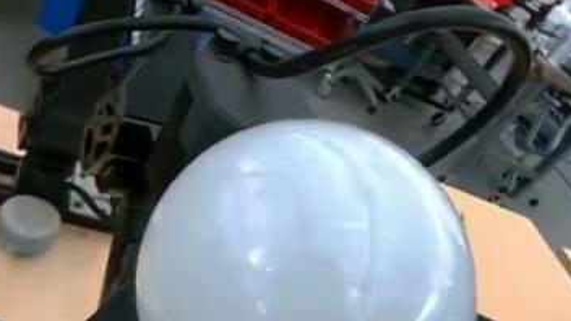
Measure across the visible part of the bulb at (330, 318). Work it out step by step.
Physical size ≈ 5.4 cm
Opposite edges: (138, 318), (476, 318)
Apparent size = 476 − 138 = 338 px
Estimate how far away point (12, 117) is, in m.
0.598
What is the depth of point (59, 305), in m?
0.493
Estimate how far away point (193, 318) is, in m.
0.080
